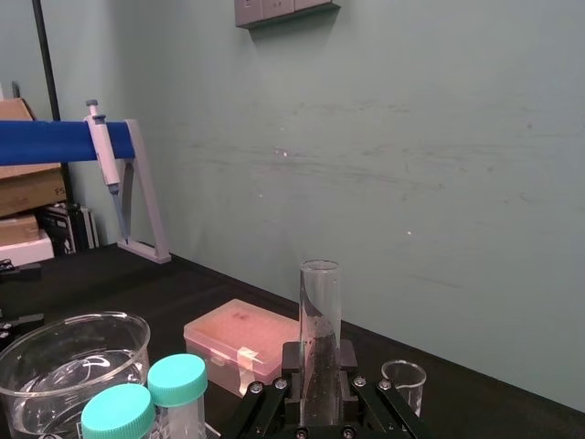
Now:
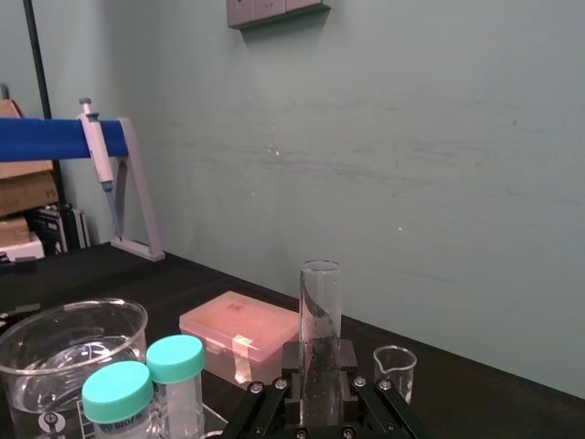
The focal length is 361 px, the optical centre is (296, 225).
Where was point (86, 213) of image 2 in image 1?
[94, 212]
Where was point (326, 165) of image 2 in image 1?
[334, 167]
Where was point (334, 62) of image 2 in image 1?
[343, 63]
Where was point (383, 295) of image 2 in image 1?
[391, 300]
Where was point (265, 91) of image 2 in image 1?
[273, 92]
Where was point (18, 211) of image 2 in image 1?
[28, 209]
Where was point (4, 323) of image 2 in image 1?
[6, 334]
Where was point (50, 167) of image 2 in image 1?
[59, 166]
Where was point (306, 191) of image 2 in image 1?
[314, 193]
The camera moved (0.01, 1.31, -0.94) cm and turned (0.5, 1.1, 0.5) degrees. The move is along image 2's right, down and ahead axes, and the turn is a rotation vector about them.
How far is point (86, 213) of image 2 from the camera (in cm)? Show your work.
In image 1: (94, 212)
Lens distortion: small
With the camera's turn undone = (94, 212) rotated by (-0.5, -1.1, -0.5) degrees = (85, 217)
Parallax in y = 217 - 213 = 4 px, too small to triangulate
Depth by eye ≈ 167.1 cm
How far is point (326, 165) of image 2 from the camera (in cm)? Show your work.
In image 1: (334, 167)
Lens distortion: small
With the camera's turn undone = (334, 167) rotated by (-0.5, -1.1, -0.5) degrees = (326, 170)
Parallax in y = 170 - 165 = 5 px, too small to triangulate
Depth by eye ≈ 80.5 cm
